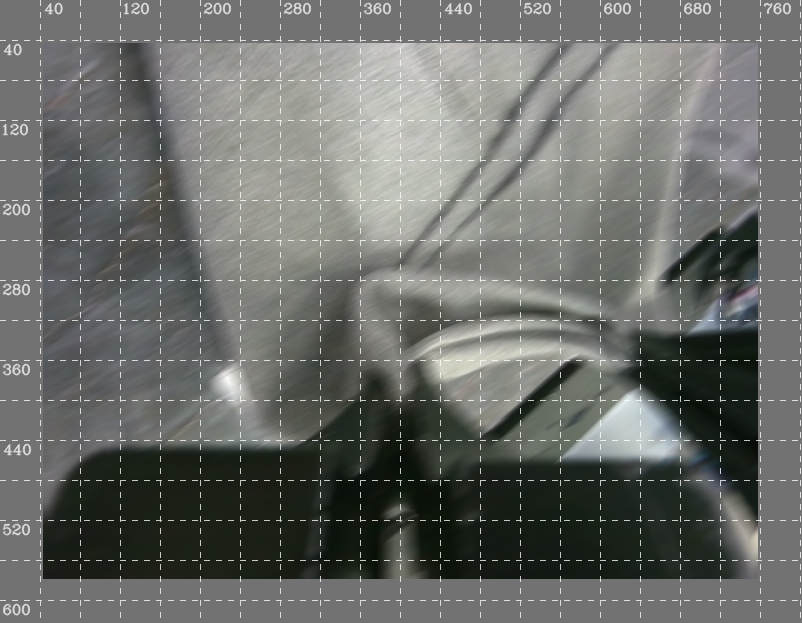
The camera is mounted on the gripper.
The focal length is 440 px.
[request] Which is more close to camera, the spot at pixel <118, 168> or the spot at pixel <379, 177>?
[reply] spot at pixel <118, 168>
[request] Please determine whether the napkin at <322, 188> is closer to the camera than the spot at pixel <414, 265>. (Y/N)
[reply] Y.
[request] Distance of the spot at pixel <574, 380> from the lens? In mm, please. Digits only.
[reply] 322
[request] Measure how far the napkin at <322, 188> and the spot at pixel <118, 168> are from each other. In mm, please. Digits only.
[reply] 51
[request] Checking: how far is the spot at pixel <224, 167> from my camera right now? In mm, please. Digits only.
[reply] 108
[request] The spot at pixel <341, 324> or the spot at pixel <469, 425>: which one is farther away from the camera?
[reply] spot at pixel <341, 324>
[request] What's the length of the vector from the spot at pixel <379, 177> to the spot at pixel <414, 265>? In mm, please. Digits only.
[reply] 37
